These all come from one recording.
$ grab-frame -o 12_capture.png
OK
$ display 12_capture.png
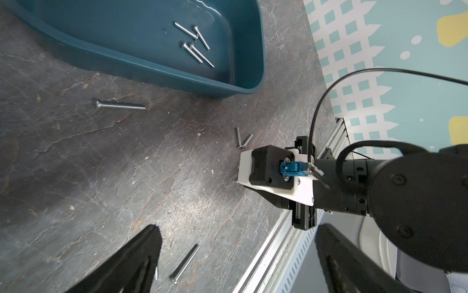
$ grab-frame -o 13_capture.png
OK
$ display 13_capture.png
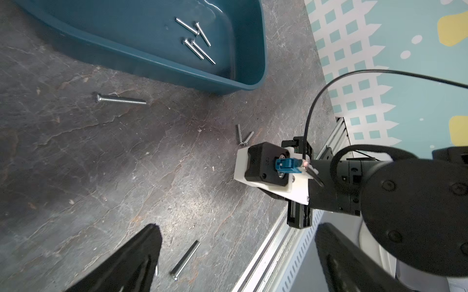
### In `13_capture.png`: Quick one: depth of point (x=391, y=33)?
46.9cm.

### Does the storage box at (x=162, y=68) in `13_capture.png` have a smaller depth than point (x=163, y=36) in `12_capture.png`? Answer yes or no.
Yes.

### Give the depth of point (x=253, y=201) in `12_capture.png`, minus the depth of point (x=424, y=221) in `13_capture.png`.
18.0cm.

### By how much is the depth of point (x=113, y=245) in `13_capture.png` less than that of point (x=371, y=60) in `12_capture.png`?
36.6cm.

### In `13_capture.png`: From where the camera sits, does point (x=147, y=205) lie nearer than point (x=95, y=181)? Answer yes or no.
No.

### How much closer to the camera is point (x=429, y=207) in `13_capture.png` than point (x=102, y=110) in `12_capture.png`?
5.7cm.

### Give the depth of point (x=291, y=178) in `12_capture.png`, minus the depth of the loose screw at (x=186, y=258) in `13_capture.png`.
-4.8cm.

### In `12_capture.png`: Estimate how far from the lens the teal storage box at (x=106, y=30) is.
16.7cm.

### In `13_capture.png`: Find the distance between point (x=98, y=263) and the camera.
14.7cm.

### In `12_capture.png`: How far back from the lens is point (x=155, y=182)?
18.5cm.

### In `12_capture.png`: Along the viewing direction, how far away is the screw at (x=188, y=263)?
19.6cm.

